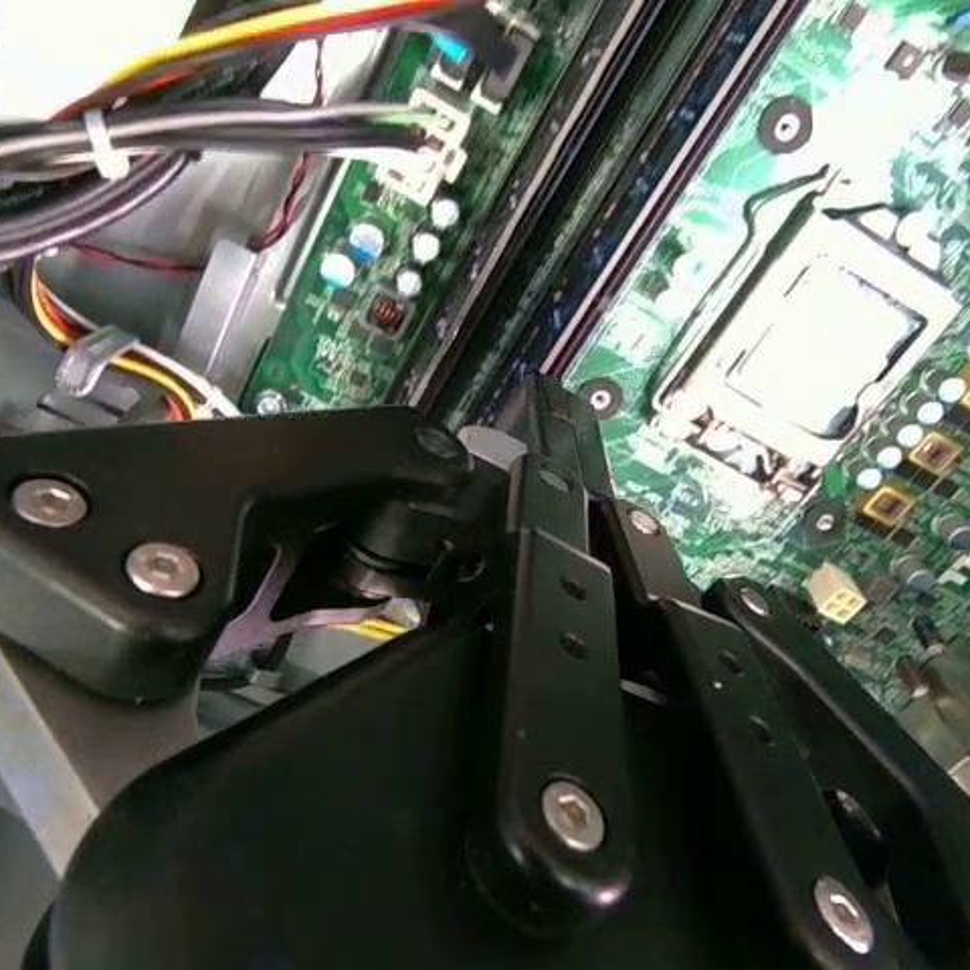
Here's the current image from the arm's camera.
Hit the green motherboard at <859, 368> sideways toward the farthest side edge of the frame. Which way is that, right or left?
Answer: left
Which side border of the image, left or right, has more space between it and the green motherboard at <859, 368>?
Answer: left
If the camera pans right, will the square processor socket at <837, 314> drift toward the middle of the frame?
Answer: yes
